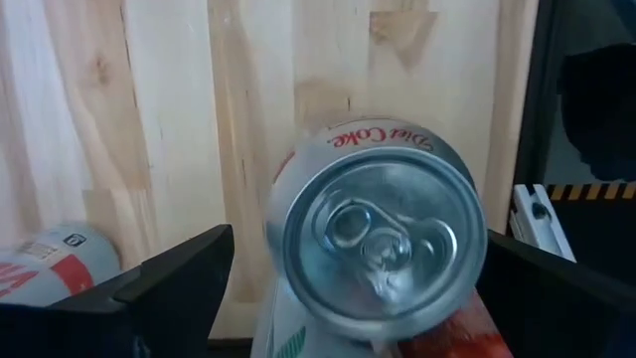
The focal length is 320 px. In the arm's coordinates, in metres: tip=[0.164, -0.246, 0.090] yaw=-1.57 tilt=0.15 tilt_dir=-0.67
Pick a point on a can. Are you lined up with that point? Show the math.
Can: pixel (61, 264)
Going straight down, the gripper lands at: (323, 176)
Error right in the image ≈ -0.145 m
Error up in the image ≈ -0.038 m
Image right, in the arm's axes = (cos(yaw), sin(yaw)) = (cos(-1.57), sin(-1.57)) = (0.001, -1.000)
Image up, in the arm's axes = (-sin(yaw), cos(yaw)) = (1.000, 0.001)
Move = error right × image right + error up × image up = -0.145 × (0.001, -1.000) + (-0.038) × (1.000, 0.001) = (-0.038, 0.145) m
New position = tip + move = (0.164, -0.246) + (-0.038, 0.145) = (0.126, -0.101) m
Distance to move = √((-0.038)² + 0.145²) = 0.150 m
Lined up (within 0.02 m)? 0.150 ≥ 0.02, so no
